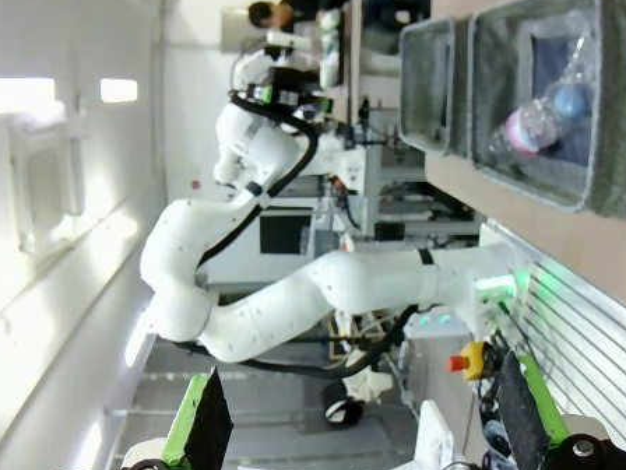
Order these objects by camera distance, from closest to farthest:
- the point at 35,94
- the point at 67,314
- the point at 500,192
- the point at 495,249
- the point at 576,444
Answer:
the point at 576,444 → the point at 500,192 → the point at 495,249 → the point at 35,94 → the point at 67,314

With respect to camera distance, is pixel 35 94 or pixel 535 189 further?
pixel 35 94

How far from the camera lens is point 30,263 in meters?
2.600

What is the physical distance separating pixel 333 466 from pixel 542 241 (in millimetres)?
3426

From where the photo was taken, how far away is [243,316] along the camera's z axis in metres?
0.936

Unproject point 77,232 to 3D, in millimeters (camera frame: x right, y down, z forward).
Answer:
(-1650, -18, 3326)

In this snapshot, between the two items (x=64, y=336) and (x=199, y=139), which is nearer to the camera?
(x=64, y=336)

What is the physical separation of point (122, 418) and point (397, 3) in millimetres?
3483

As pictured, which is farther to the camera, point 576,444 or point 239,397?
point 239,397

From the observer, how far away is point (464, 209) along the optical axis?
2.767 meters

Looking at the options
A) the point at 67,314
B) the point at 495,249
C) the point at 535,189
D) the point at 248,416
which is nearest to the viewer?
the point at 535,189

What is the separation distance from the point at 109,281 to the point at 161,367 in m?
1.093

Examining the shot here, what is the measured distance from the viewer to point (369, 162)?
2.387 meters

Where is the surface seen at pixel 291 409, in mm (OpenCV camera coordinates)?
(-198, 1481, 4197)

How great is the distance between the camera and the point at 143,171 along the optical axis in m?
5.086

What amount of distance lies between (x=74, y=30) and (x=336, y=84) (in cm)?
216.9

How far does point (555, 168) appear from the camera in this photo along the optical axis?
0.582m

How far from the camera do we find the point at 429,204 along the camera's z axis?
2834 millimetres

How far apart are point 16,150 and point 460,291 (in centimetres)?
257.2

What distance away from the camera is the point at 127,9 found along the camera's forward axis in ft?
15.077

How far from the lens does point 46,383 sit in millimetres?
2633

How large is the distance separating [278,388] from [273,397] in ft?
0.438

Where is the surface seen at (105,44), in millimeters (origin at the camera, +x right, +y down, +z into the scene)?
(-1831, -1658, 4013)
